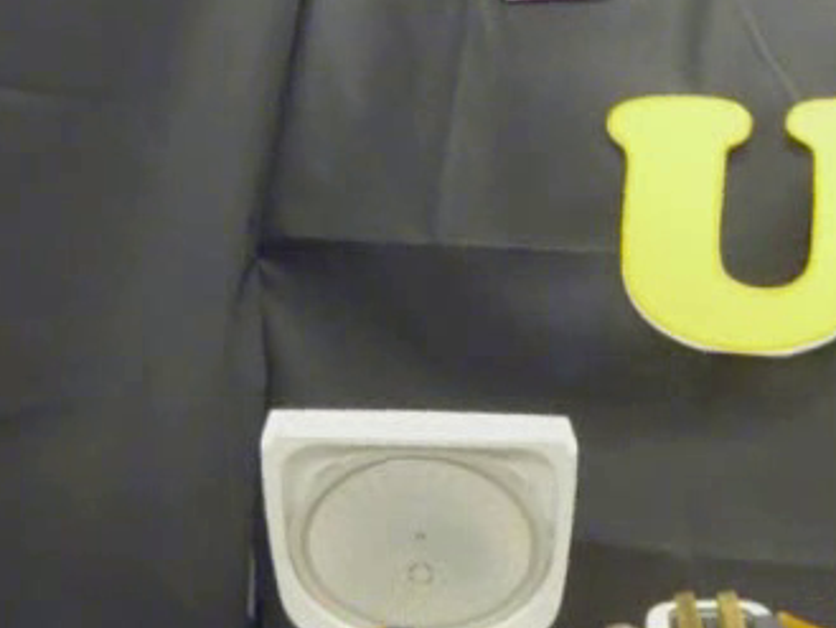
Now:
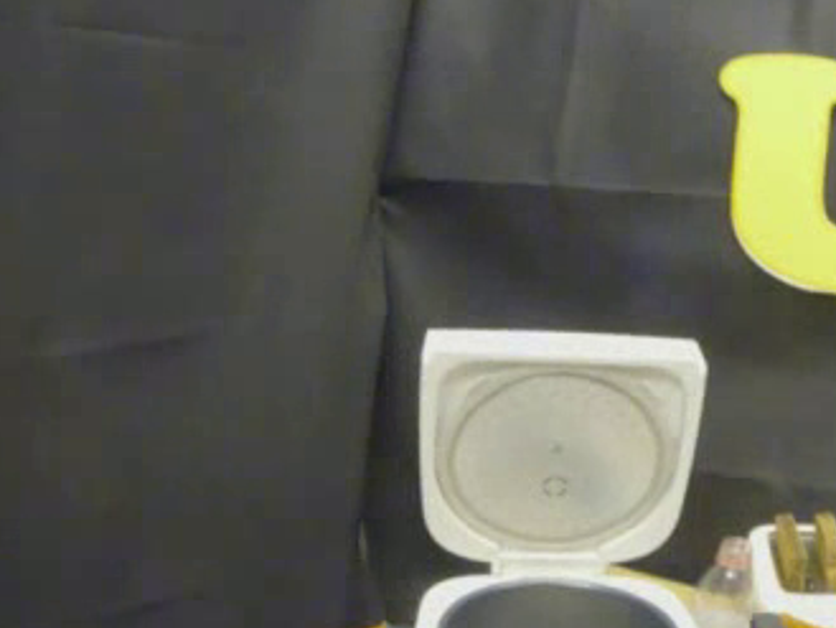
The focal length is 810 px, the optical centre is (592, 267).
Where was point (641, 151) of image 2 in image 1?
[526, 204]
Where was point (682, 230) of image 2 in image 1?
[571, 289]
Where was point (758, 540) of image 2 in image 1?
[657, 620]
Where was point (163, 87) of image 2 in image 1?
[23, 142]
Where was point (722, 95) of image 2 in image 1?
[611, 142]
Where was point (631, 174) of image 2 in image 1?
[515, 229]
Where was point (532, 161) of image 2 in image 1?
[413, 215]
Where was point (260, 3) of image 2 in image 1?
[128, 52]
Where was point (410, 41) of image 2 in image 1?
[291, 90]
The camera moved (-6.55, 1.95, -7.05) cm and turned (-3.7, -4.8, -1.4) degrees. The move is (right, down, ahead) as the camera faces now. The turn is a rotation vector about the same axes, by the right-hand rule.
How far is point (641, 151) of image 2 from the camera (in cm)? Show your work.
Same point in image 1: (526, 204)
Lens distortion: too large to triangulate
Depth ≈ 112.8 cm
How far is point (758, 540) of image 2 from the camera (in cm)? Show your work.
Same point in image 1: (657, 620)
Lens distortion: too large to triangulate
Depth ≈ 85.7 cm
